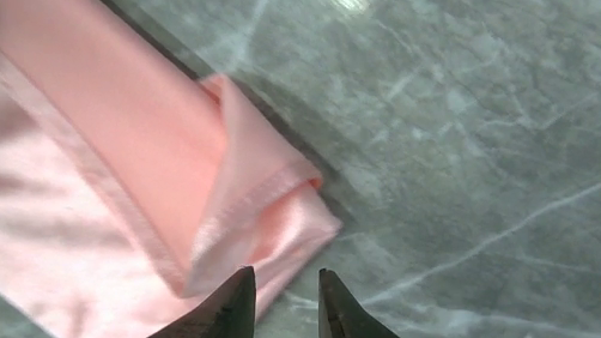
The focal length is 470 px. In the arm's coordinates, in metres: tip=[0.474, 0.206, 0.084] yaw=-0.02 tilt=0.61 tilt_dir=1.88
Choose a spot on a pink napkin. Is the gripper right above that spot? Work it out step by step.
Pink napkin: at (102, 186)
Going straight down, the gripper lands at: (315, 233)
Error right in the picture: about -0.106 m
Error up in the picture: about 0.012 m
Picture right, in the arm's axes = (cos(yaw), sin(yaw)) = (cos(-0.02), sin(-0.02)) = (1.000, -0.020)
Picture up, in the arm's axes = (-sin(yaw), cos(yaw)) = (0.020, 1.000)
Move = error right * picture right + error up * picture up = -0.106 * (1.000, -0.020) + 0.012 * (0.020, 1.000) = (-0.106, 0.014) m
Target = tip + move = (0.474, 0.206) + (-0.106, 0.014) = (0.368, 0.220) m
Distance to move = sqrt((-0.106)^2 + 0.014^2) = 0.107 m
Lined up (within 0.02 m)? 0.107 >= 0.02, so no
